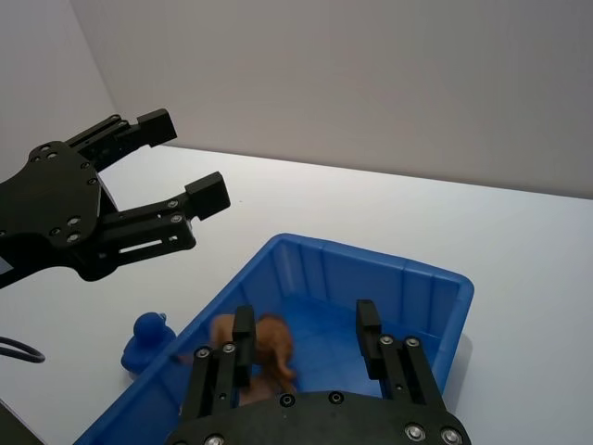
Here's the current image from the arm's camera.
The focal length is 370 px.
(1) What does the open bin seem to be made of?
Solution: It seems to be made of smooth plastic.
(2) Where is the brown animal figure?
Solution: It is inside the blue bin, partly hidden behind a gripper finger.
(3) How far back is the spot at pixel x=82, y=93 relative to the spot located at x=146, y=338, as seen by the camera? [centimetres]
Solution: 39
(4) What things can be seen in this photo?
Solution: Two black grippers, a blue bin, a brown animal figure, a small blue toy, a white table, a wall and a black cable
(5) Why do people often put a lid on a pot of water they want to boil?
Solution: To keep heat in so it boils faster
